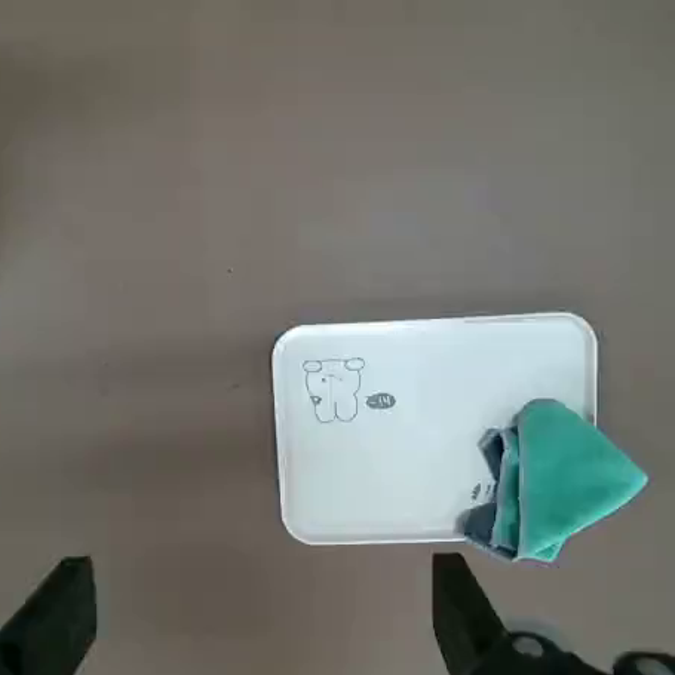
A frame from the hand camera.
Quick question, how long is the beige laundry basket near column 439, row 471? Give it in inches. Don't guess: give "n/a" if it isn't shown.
n/a

